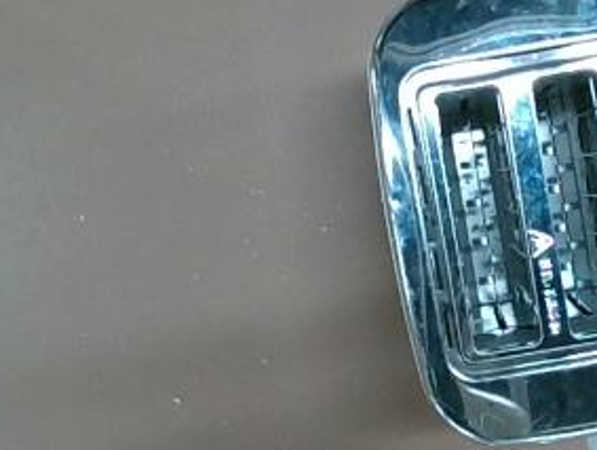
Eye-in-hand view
**Is the spot at 237,237 less than 120cm away from where the picture was taken?**
yes

**How far away from the viewer does the spot at 152,254 sit? Round it.**
64cm

**How far is the spot at 152,254 to the spot at 157,17? Round it.**
17cm

**I'm wondering how far the spot at 100,265 is from the spot at 3,252. Round it.**
7cm

